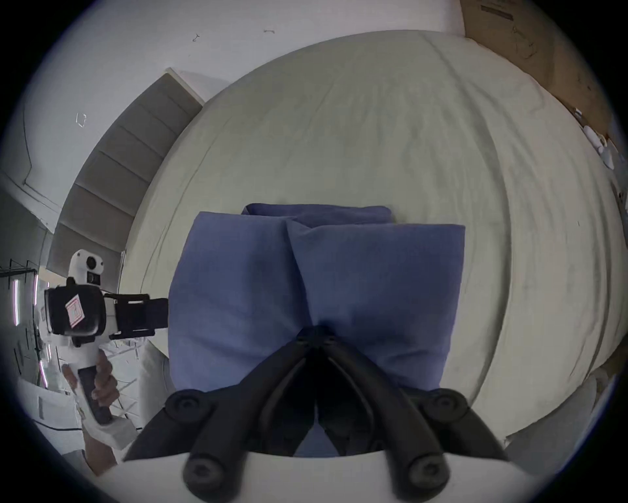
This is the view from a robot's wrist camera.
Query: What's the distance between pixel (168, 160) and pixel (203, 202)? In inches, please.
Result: 22.2 in
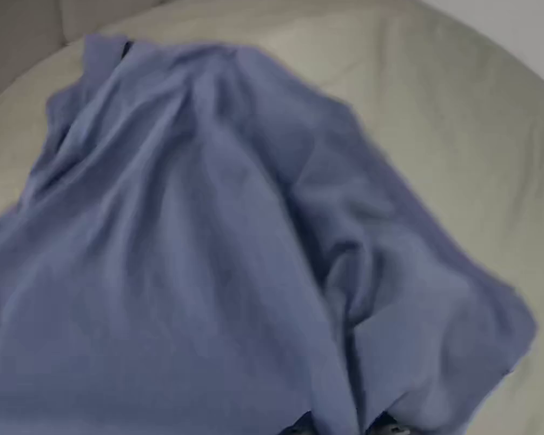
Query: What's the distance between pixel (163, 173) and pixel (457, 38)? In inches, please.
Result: 26.3 in
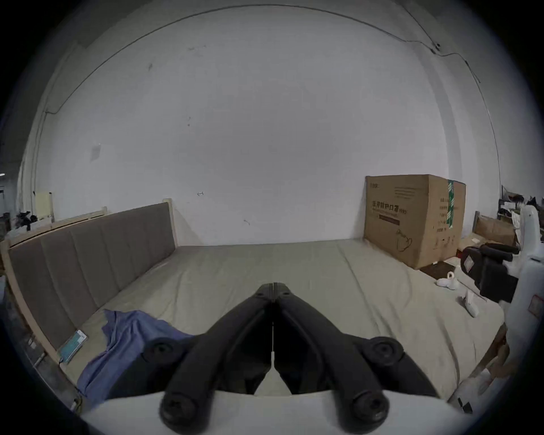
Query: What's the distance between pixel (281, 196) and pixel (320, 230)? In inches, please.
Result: 15.2 in
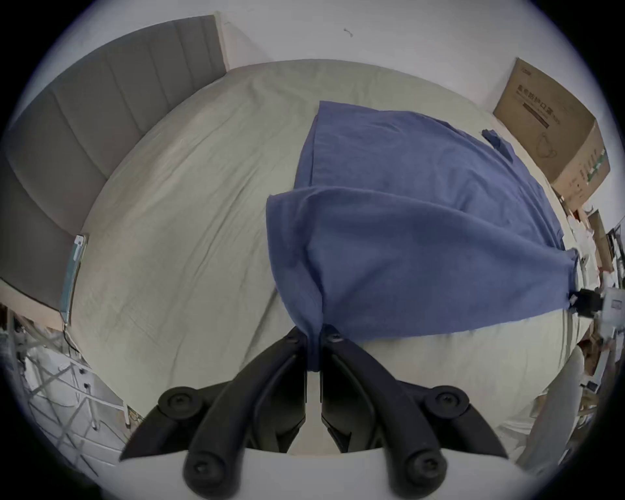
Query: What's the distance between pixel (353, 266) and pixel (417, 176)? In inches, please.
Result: 5.4 in
